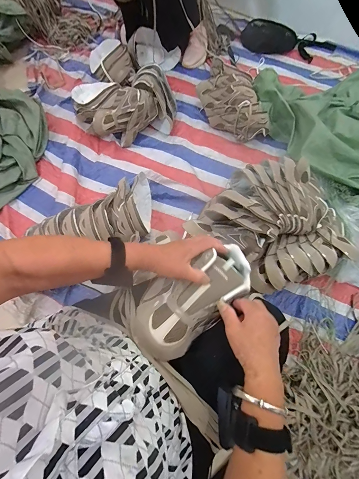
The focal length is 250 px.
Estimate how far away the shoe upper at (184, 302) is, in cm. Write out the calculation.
Edges: (137, 343), (239, 247)
Real size ~ 24.1 cm
Apparent size = sqrt((239 - 137)**2 + (343 - 247)**2) = 140 px
Depth = focal length * real size / apparent size = 250 * 24.1 / 140 = 43.0 cm
